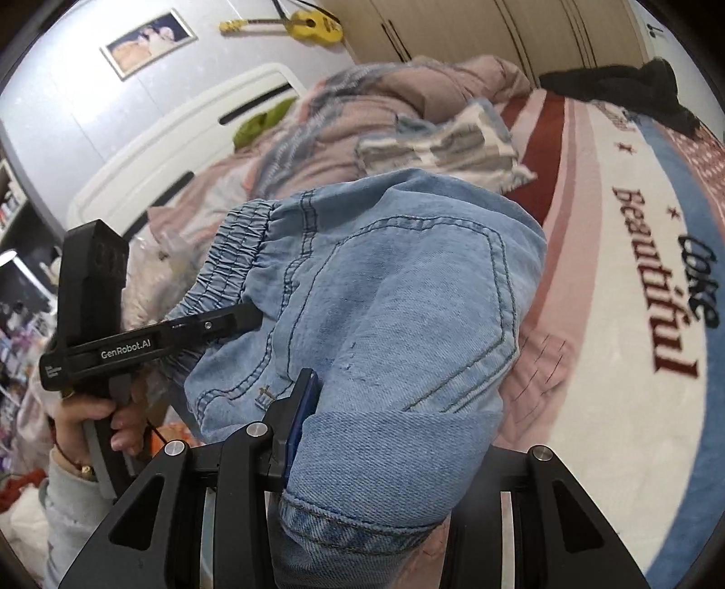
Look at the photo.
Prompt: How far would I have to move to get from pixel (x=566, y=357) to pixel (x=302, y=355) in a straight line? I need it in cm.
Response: ~18.2 cm

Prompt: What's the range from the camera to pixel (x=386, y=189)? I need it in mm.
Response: It's roughly 164 mm from the lens.

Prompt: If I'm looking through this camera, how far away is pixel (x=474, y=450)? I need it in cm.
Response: About 6.6 cm from the camera.

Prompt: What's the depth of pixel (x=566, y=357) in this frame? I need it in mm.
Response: It's 160 mm away.

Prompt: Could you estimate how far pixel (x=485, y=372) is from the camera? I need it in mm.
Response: Roughly 78 mm from the viewpoint.

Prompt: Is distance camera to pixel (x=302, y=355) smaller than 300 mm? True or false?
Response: true

